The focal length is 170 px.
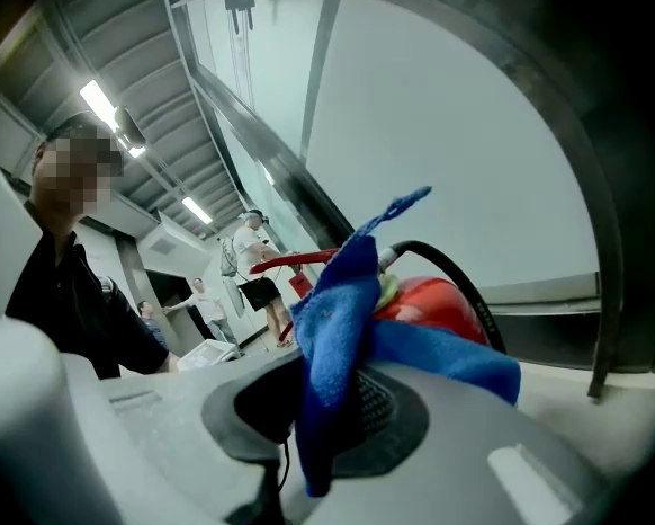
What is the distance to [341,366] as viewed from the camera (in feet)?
0.273

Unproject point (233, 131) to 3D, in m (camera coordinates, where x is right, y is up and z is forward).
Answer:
(-0.545, 0.777, 0.780)

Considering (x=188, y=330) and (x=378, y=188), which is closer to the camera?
(x=378, y=188)

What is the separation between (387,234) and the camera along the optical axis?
0.494 meters

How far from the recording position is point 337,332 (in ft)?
0.308

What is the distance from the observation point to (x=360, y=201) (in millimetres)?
499

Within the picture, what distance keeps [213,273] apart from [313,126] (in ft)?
16.113

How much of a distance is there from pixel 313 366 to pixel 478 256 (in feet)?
1.225

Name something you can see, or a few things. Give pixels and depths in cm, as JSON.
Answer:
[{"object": "black hose", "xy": [460, 273], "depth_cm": 14.1}]

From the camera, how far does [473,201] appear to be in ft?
0.772

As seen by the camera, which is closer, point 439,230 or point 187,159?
point 439,230

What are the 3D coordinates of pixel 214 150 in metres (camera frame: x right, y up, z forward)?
(-2.054, 2.074, 2.445)

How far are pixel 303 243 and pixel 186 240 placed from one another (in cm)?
356.8

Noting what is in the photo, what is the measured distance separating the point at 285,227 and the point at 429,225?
155.0 cm

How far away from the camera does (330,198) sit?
0.638 meters

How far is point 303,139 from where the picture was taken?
52.4cm

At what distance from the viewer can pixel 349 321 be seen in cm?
9.6

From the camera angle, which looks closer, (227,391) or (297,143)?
(227,391)
